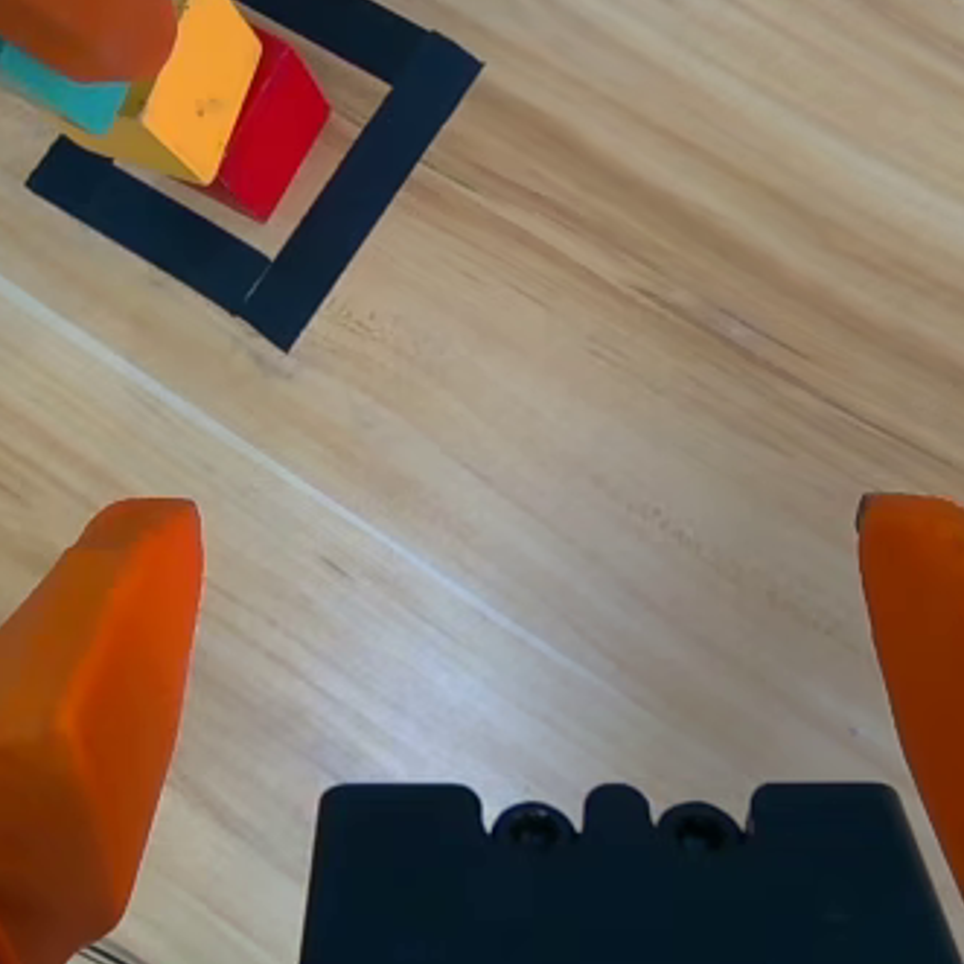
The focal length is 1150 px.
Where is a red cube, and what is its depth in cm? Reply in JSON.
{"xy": [289, 112], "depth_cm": 31.4}
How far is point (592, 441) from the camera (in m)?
0.31
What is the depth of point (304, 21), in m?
0.34
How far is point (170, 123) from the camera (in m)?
0.27
